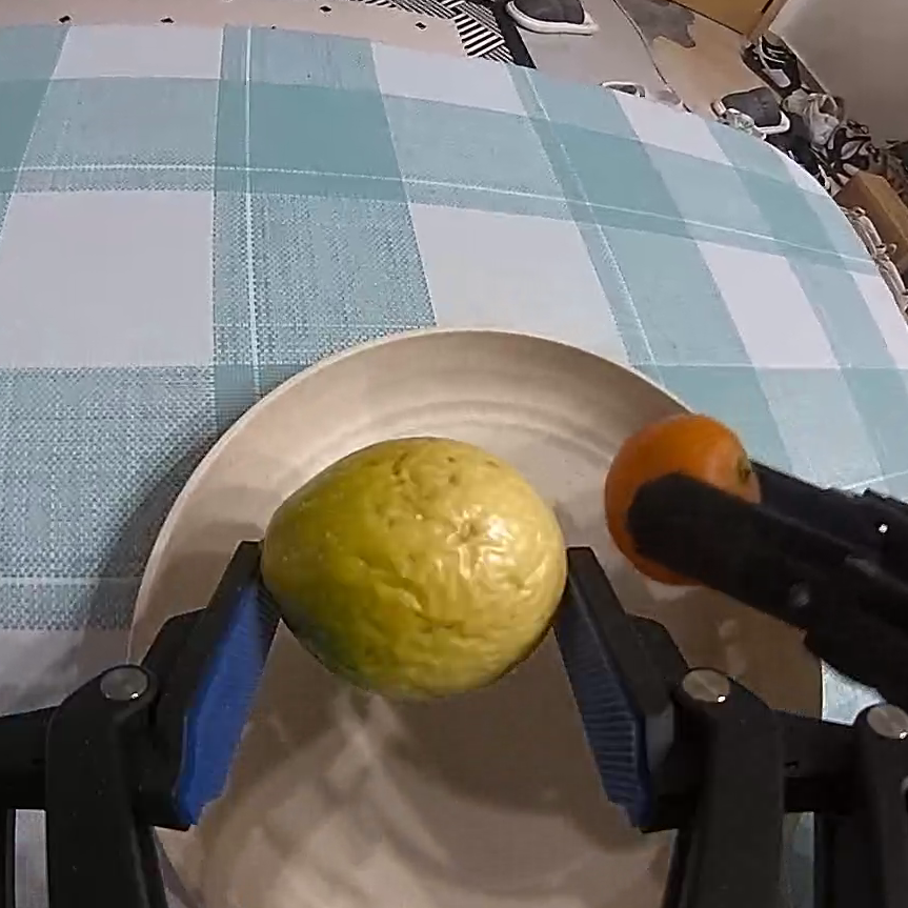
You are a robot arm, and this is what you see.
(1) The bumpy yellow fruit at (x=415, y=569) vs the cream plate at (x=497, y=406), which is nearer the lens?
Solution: The bumpy yellow fruit.
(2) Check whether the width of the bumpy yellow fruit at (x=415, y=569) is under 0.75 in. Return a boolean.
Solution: False
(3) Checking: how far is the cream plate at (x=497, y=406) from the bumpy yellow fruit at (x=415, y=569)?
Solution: 102 mm.
